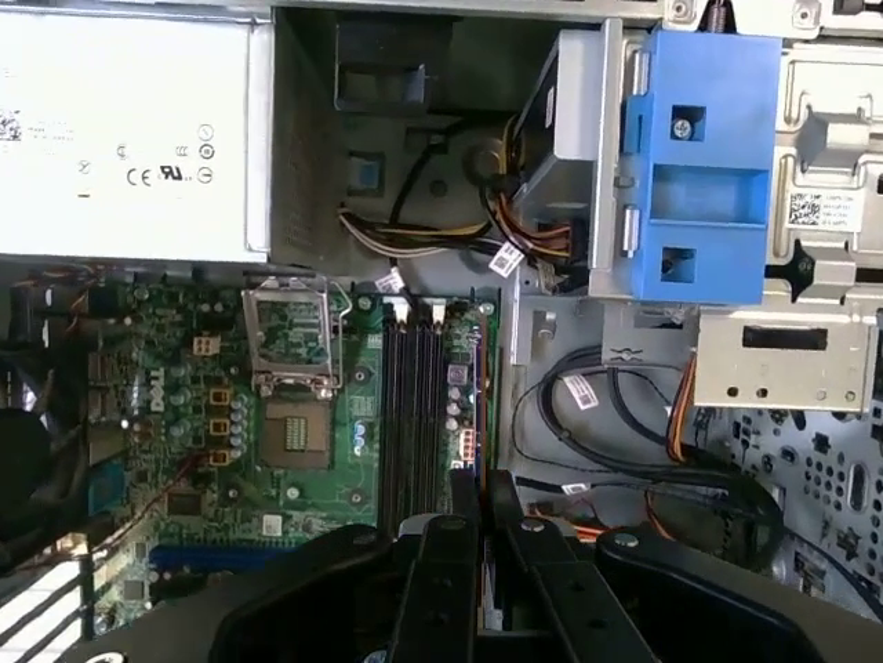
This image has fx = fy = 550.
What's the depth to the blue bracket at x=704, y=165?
The depth is 16.6 cm.

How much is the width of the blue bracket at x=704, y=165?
It measures about 4.4 cm.

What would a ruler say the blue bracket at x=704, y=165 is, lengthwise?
Roughly 8.1 cm at its longest.

